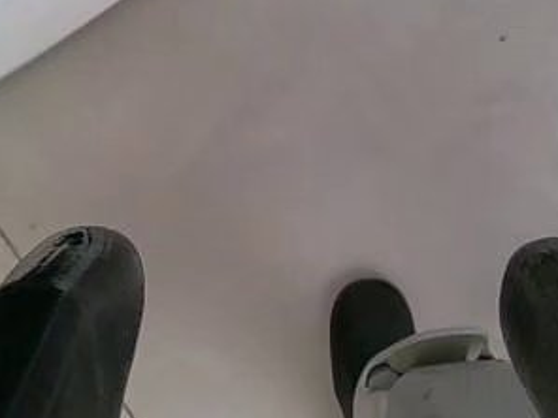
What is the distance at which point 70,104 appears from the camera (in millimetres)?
642

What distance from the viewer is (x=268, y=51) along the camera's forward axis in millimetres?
639

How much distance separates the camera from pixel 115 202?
642mm

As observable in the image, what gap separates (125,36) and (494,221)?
342 mm

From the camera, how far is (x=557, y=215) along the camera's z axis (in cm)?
63.1

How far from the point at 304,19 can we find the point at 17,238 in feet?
0.990

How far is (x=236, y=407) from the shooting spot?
0.643 m

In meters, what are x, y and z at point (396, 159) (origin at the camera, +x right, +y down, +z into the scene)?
(0.098, -0.041, 0.636)

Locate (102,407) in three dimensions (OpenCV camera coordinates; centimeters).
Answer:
(-1.9, 2.2, 8.4)

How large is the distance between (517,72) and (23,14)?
1.294 ft

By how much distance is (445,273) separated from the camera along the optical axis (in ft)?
2.076

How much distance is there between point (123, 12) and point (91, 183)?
145 mm

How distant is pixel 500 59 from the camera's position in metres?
0.637

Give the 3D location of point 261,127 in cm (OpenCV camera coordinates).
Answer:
(-1.4, -6.7, 63.9)

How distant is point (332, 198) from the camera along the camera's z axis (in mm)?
637

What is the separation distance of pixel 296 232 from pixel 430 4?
0.219m

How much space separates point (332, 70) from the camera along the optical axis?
2.095 ft

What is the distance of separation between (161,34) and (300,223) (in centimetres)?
19.5
